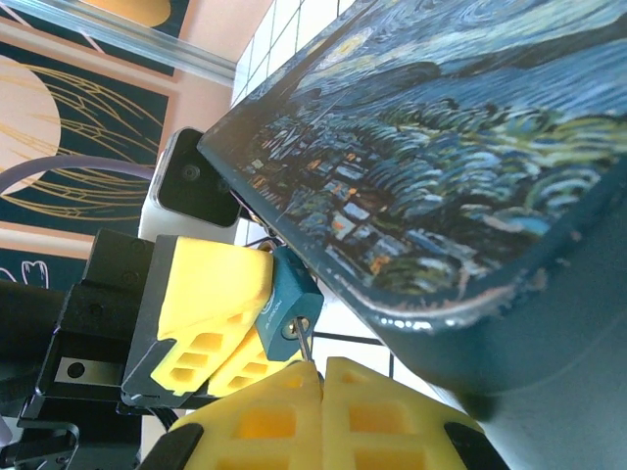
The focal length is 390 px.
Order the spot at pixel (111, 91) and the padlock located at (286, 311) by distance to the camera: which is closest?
the padlock located at (286, 311)

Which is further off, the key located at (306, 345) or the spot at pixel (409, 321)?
the key located at (306, 345)

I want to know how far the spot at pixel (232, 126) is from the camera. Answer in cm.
~15.2 cm

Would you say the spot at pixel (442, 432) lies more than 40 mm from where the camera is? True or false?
true

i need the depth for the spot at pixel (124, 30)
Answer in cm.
~73.2 cm

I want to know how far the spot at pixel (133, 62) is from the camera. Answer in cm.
~75.4 cm

